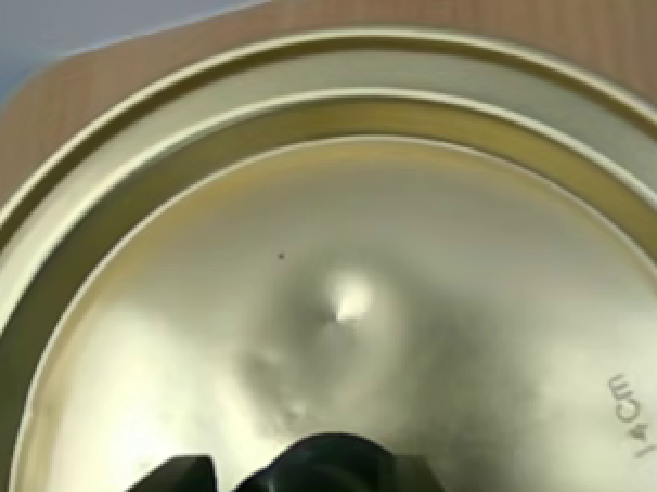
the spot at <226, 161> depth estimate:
0.165 meters
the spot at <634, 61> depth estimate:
0.266 meters
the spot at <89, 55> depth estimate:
0.363 meters
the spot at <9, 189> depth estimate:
0.351 meters
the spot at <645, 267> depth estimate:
0.141 meters
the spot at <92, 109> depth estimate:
0.350 meters
